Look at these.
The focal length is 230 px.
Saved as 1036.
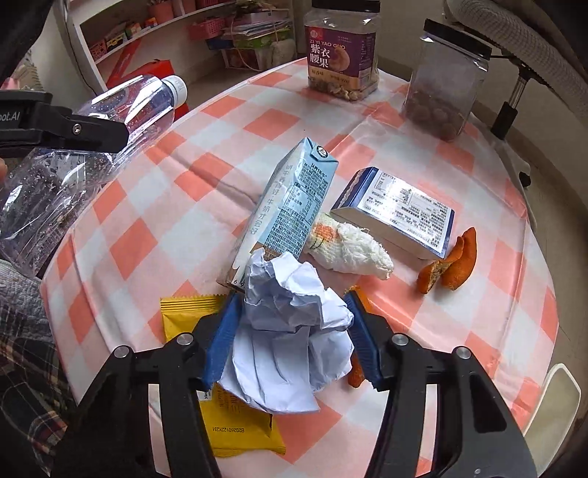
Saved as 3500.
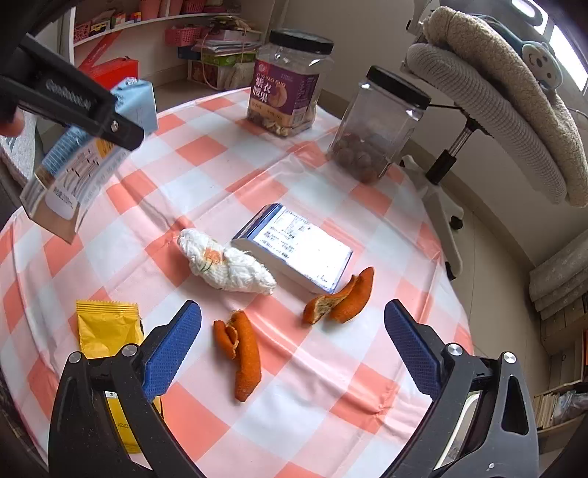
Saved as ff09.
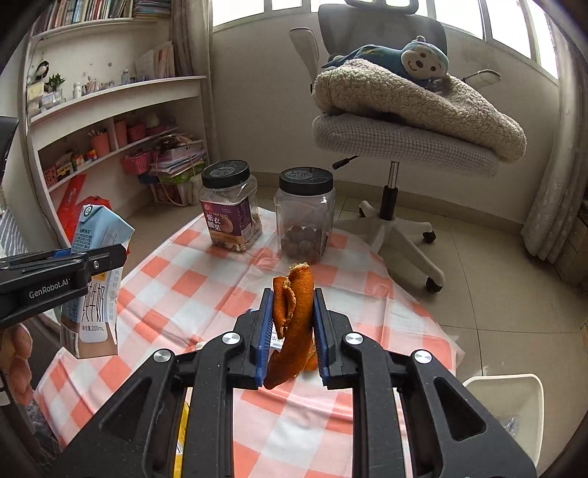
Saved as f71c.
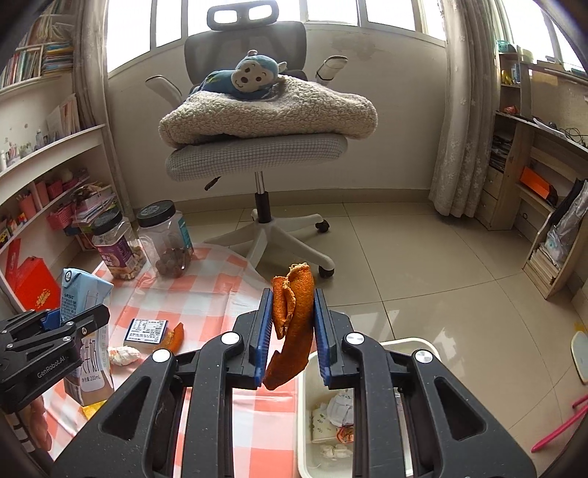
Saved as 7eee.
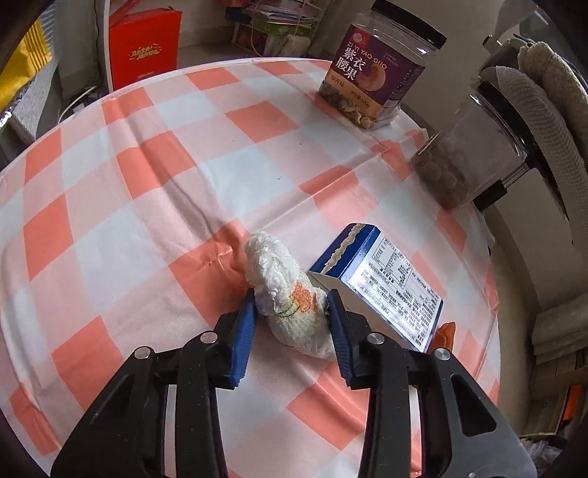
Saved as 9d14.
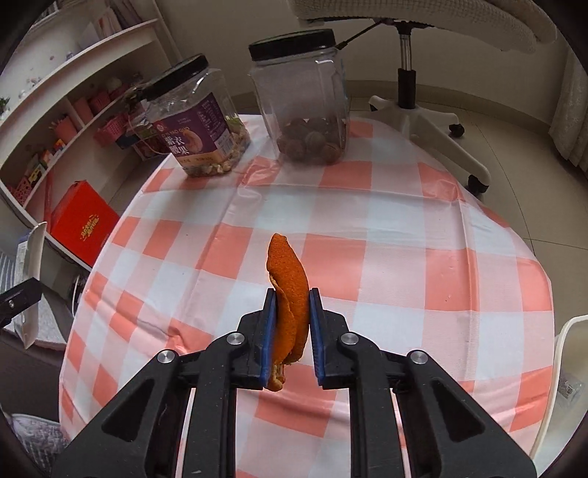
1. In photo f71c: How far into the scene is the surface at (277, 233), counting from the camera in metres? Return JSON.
{"value_m": 0.839}
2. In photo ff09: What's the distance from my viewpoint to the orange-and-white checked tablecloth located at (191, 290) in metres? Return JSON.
{"value_m": 0.375}
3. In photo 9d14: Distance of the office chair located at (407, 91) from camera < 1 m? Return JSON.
{"value": true}
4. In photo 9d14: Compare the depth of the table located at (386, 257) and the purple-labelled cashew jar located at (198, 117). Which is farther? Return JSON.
{"value": "purple-labelled cashew jar"}
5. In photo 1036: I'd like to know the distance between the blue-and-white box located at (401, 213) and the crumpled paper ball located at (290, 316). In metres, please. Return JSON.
{"value_m": 0.130}
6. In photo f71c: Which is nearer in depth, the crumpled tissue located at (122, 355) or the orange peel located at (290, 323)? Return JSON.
{"value": "orange peel"}
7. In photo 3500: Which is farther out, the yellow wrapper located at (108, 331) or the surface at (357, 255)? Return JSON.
{"value": "surface at (357, 255)"}
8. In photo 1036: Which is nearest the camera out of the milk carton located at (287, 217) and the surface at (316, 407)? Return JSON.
{"value": "surface at (316, 407)"}
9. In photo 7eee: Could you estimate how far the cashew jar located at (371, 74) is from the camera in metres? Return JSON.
{"value_m": 0.193}
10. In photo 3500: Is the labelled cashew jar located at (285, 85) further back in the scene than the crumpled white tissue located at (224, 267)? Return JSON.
{"value": true}
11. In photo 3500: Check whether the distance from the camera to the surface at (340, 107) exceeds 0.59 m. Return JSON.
{"value": true}
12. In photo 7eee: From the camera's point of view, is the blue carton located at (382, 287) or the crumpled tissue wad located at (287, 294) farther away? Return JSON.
{"value": "blue carton"}
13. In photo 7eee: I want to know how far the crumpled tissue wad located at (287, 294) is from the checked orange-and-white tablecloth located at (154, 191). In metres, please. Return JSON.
{"value_m": 0.118}
